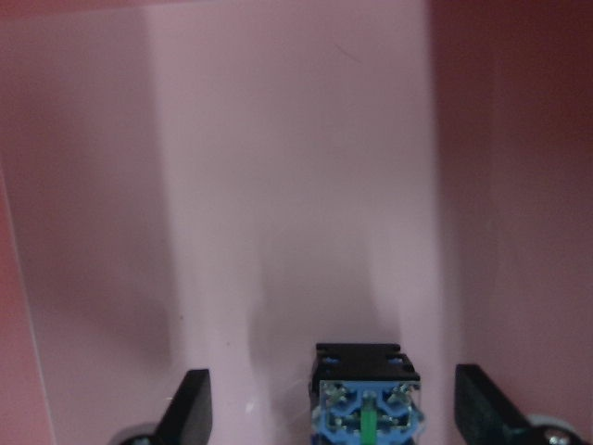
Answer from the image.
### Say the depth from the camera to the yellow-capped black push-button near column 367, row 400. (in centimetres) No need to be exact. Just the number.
14

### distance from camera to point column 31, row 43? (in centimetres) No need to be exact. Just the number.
15

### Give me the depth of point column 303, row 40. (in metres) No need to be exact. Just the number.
0.15

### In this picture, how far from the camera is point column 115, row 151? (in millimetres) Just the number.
152

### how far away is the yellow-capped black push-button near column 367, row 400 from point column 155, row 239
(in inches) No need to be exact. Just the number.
4

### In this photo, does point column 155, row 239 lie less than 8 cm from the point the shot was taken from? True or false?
False

